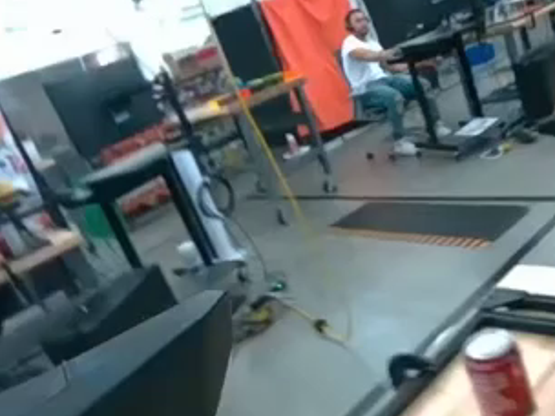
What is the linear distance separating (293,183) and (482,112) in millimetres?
1860

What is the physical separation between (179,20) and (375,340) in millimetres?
3678

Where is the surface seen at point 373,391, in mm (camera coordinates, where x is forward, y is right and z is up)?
(2361, 391, -744)

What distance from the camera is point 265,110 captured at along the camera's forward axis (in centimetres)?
509.6

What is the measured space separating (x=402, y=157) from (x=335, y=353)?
113.19 inches

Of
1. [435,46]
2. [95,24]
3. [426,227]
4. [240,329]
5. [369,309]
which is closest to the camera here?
[369,309]

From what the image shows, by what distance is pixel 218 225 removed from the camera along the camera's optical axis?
3.933m

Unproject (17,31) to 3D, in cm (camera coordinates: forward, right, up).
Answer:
(474.7, -187.5, 129.7)

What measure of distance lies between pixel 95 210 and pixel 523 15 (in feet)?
11.235

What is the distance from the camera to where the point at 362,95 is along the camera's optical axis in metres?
4.923

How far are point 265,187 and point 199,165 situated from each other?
1.580 meters

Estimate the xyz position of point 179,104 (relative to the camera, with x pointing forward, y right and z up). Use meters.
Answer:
(3.468, -0.527, 0.578)

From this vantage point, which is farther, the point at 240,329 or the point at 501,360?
the point at 240,329

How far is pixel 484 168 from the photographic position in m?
4.243

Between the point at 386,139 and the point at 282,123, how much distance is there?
1166 mm

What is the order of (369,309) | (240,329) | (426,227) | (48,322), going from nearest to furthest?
(48,322)
(369,309)
(240,329)
(426,227)

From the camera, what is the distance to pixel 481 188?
3.896m

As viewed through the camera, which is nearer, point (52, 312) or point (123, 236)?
point (52, 312)

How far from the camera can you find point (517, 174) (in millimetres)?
3874

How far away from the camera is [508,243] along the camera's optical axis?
3067 millimetres

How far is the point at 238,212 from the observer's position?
5345 millimetres

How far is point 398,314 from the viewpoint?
2845 millimetres

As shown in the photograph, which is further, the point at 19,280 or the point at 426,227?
the point at 426,227
